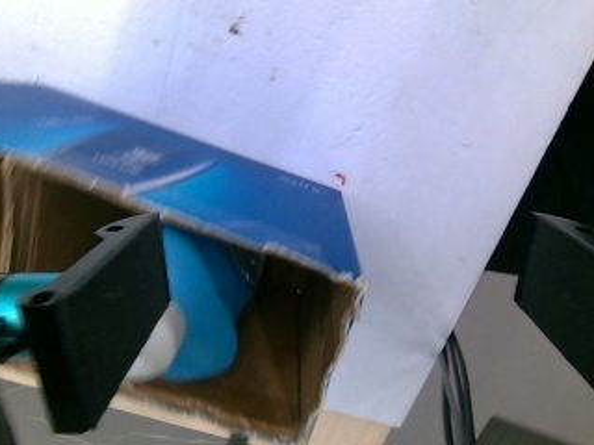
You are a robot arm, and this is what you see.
Give the depth of the point at (223, 312) relative to the camera. 185 millimetres
Estimate how far from the lens the point at (299, 115) is. 310 millimetres
From this vantage point, how far off is the point at (69, 397)? 68 millimetres
Which is closer to the camera if you compare the point at (503, 342) and the point at (78, 240)? the point at (78, 240)
the camera and the point at (205, 177) less than 380 millimetres apart? Yes or no? yes
